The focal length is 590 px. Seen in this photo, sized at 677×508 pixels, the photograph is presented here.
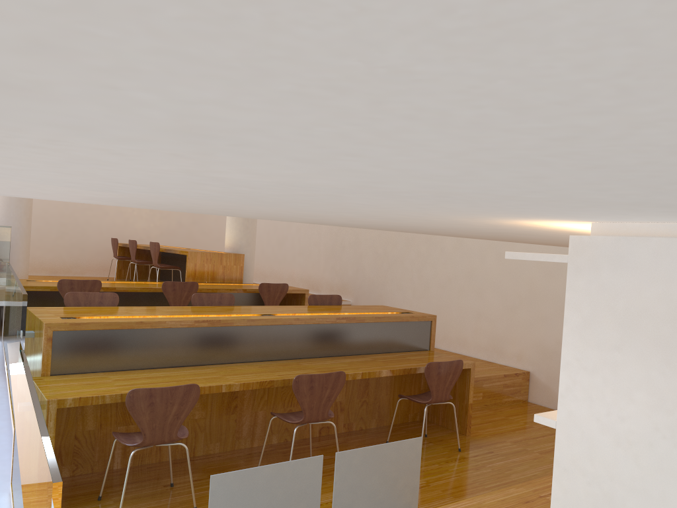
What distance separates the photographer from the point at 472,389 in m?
4.79

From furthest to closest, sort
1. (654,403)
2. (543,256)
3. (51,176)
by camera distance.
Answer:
(543,256), (654,403), (51,176)

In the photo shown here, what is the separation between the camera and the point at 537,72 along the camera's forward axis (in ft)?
0.83

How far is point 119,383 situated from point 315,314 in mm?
1792

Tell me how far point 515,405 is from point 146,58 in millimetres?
6140

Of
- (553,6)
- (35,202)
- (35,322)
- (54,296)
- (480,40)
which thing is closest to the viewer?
(553,6)

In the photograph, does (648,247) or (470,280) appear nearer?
(648,247)

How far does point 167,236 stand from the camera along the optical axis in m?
10.7

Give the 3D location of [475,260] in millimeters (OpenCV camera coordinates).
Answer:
(1572, 72, 6753)

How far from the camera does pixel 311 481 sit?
7.27ft

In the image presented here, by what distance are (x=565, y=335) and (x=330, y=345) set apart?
139 inches

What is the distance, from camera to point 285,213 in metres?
1.60

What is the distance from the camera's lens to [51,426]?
2968mm

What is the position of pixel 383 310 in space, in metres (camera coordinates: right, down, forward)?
(0.41, 0.52, 5.36)

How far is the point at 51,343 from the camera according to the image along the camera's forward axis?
11.3 ft

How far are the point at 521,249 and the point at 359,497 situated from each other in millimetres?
4424

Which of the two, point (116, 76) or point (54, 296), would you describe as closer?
point (116, 76)

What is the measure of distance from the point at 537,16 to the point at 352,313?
15.9 feet

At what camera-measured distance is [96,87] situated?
33 centimetres

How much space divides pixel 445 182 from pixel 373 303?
25.0 ft

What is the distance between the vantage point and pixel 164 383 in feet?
11.2

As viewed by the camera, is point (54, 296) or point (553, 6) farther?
point (54, 296)

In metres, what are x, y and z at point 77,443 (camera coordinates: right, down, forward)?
(-1.56, 1.13, 3.50)
